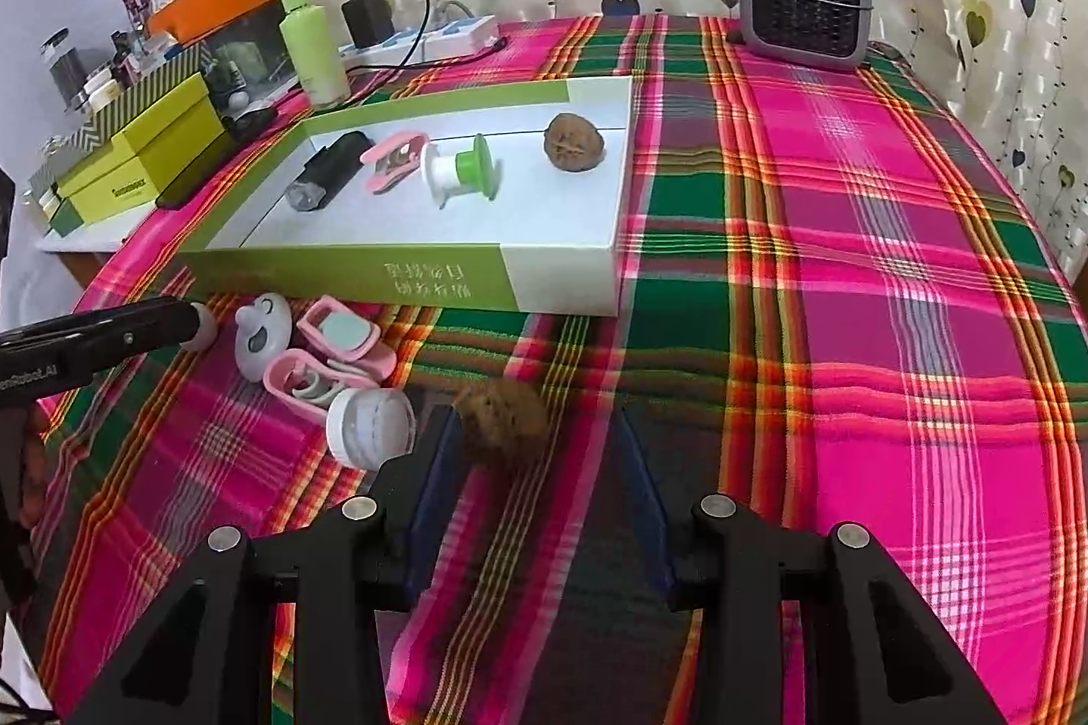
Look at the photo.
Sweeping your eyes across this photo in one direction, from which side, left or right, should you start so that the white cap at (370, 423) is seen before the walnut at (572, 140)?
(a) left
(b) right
(a) left
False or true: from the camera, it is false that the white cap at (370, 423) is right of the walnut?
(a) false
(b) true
(b) true
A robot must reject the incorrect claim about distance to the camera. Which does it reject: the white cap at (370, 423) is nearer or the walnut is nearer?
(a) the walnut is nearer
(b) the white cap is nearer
(a) the walnut is nearer
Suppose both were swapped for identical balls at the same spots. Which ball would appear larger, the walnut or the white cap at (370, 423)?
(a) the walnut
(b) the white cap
(b) the white cap
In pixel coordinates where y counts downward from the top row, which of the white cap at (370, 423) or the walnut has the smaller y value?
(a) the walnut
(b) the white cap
(a) the walnut
